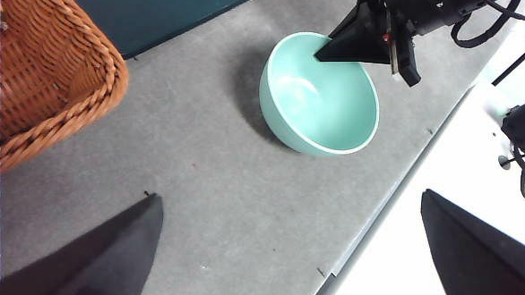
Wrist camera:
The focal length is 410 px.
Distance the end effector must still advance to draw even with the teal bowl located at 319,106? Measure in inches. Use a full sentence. The teal bowl located at 319,106 lies ahead of the gripper tips, along the gripper axis, by 11.3 in.
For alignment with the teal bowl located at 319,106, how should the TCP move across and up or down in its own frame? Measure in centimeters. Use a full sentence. To line the gripper up with the teal bowl located at 319,106 in its own frame, it should move 2.6 cm to the right and 7.7 cm down.
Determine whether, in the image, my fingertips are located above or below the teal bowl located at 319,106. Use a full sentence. The fingertips appear below the teal bowl located at 319,106 in the image.
